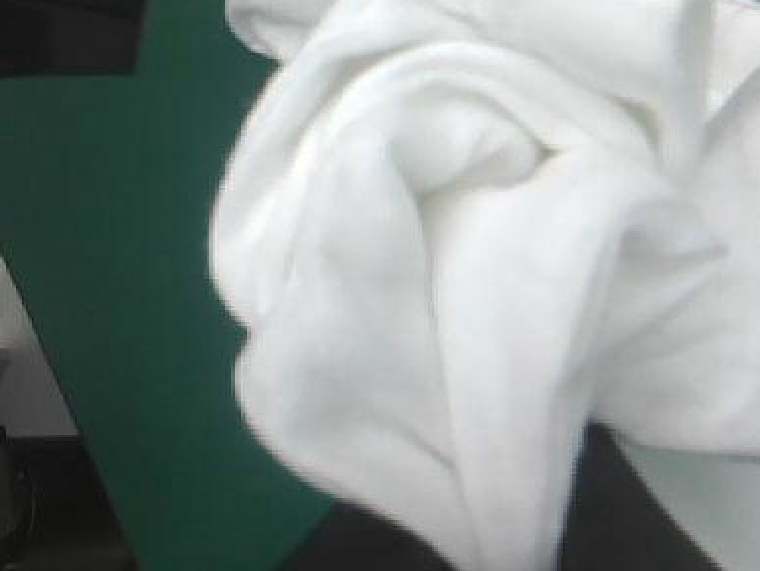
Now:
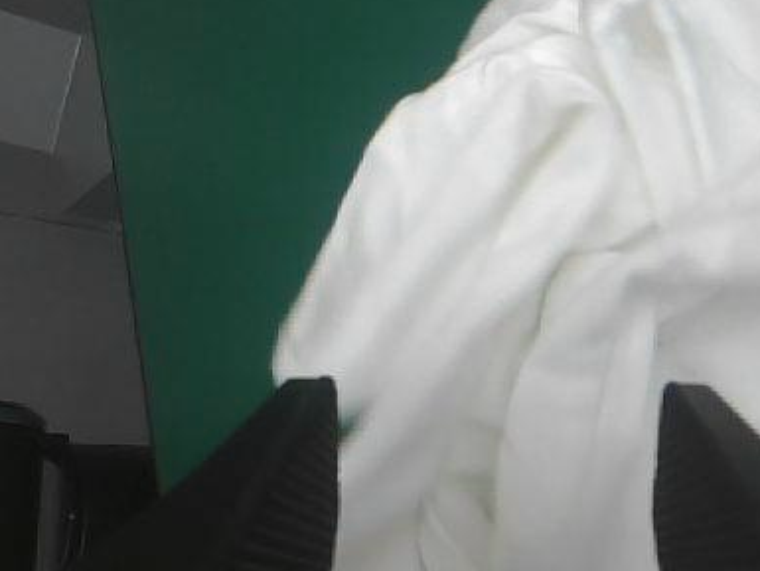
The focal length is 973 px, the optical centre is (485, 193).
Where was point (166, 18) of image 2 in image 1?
[25, 107]
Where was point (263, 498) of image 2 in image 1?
on the gripper
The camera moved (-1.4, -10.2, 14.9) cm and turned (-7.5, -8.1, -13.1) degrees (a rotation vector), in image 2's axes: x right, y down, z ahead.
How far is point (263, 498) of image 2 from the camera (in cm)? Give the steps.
Same point in image 1: it moves with the camera, so can't triangulate
Estimated depth ≈ 8.9 cm
